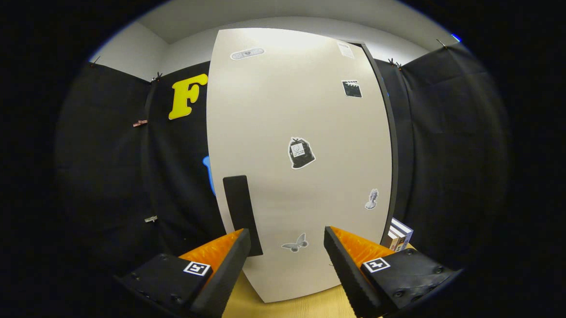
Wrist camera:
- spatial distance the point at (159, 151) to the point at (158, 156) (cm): 3.7
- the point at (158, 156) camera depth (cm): 72.1
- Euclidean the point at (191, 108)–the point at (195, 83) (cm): 20.0
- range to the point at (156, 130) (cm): 72.4
